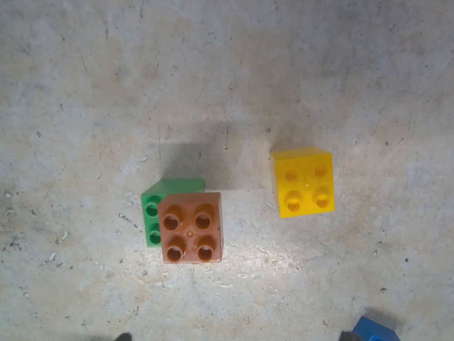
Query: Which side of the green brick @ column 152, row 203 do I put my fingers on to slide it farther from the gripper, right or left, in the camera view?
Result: Right
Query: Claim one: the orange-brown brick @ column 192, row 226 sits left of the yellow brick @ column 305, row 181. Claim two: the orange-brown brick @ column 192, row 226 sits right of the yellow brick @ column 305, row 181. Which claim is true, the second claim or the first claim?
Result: The first claim
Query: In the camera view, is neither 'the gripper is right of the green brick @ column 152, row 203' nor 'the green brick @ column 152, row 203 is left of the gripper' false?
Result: Yes
